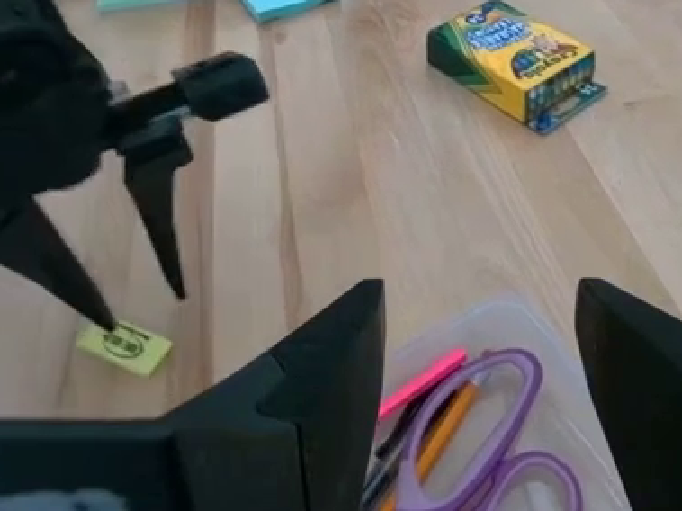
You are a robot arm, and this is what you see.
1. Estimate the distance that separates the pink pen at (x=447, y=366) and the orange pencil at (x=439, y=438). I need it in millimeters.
Close to 30 mm.
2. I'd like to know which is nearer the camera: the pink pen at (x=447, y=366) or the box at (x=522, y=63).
That's the pink pen.
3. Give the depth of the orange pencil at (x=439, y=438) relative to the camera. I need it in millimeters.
Somewhere near 246 mm.
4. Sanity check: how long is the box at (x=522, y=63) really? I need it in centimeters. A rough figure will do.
It measures roughly 12 cm.
